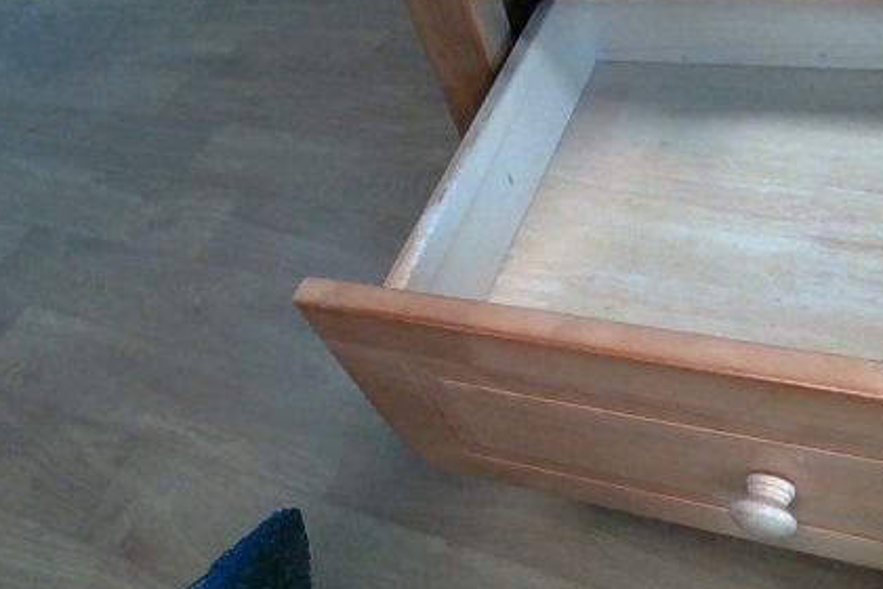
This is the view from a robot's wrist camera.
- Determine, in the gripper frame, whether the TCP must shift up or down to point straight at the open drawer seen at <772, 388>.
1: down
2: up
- 1
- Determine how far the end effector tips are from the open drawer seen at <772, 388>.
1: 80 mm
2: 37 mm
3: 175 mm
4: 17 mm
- 3
